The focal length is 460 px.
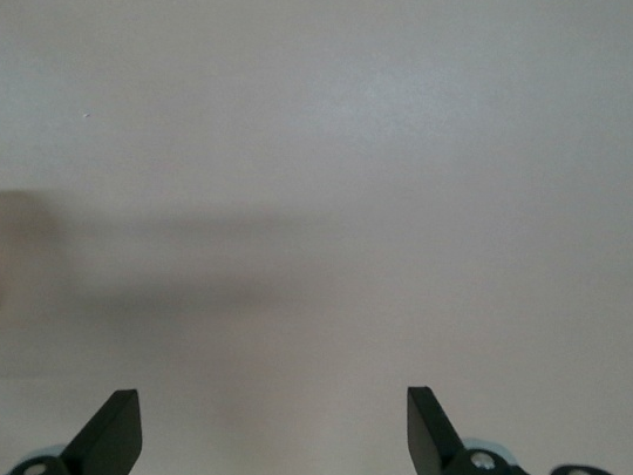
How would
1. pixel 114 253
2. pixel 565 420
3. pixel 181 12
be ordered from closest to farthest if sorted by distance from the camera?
pixel 181 12, pixel 114 253, pixel 565 420

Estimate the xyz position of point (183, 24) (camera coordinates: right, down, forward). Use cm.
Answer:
(-15.9, -25.6, 53.3)

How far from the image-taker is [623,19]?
531 millimetres

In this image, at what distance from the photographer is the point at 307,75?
0.544 meters

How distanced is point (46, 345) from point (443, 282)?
54.6 centimetres

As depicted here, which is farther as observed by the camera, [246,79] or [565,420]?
[565,420]

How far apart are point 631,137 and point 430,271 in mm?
291

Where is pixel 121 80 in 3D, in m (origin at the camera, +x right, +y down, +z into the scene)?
(-0.240, -0.193, 0.546)

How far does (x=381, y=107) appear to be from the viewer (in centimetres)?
55.1

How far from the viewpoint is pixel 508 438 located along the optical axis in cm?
63.8

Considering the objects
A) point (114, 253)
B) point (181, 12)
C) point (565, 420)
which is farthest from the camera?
point (565, 420)

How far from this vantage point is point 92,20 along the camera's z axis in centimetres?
53.2

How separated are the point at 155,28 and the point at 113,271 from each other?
0.311 m

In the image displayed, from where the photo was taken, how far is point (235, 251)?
0.587m

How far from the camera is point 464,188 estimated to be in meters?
0.570

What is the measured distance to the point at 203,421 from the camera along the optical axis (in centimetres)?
63.6

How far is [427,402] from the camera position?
13.6 centimetres

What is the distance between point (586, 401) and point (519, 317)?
15.8 cm

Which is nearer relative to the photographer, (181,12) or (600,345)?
(181,12)

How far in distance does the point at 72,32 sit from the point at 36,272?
0.312m

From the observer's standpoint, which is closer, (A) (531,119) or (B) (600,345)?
(A) (531,119)

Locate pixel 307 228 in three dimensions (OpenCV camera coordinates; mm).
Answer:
(-12, -12, 581)
